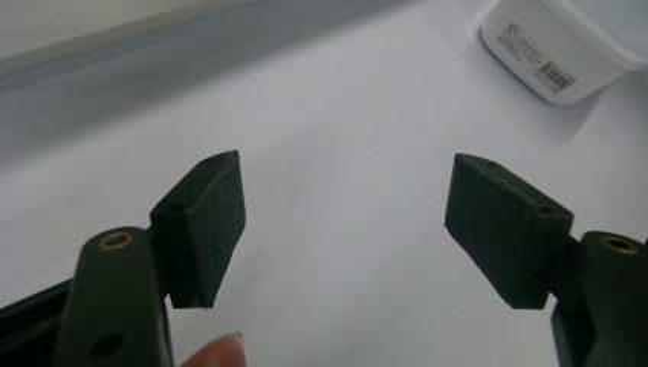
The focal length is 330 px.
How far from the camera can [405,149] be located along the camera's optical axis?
0.738 feet

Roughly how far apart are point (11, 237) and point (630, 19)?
1.325ft

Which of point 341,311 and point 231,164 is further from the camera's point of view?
point 341,311

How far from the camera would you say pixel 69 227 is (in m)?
0.148

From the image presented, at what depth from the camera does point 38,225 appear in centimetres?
14.5

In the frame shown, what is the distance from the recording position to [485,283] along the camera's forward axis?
20.4cm

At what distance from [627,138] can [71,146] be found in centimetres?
44.4

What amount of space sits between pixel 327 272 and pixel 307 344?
0.118 feet

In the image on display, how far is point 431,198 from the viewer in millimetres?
216

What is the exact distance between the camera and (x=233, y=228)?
0.317 ft

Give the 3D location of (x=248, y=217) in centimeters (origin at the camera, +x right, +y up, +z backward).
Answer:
(-4.0, -1.8, -17.4)

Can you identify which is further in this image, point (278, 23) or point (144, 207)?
point (278, 23)

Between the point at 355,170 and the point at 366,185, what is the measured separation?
0.038ft

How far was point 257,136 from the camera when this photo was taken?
0.194 m

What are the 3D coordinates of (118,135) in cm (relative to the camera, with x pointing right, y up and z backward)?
(-10.6, 2.5, -17.0)

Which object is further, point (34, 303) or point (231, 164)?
point (231, 164)

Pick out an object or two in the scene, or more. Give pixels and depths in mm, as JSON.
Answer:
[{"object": "container", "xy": [567, 46], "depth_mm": 248}]

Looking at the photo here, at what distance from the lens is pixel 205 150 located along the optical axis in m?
0.181
